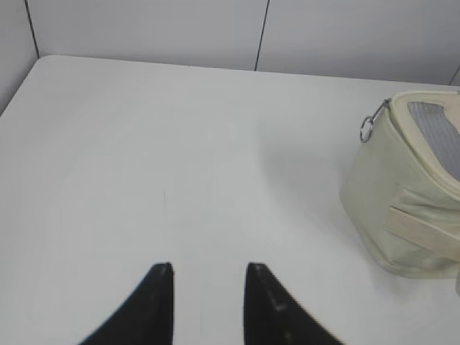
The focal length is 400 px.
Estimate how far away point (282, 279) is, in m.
0.36
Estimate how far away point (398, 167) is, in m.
0.33
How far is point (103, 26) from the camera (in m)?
0.59
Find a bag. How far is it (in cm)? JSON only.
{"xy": [403, 204], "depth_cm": 33.0}
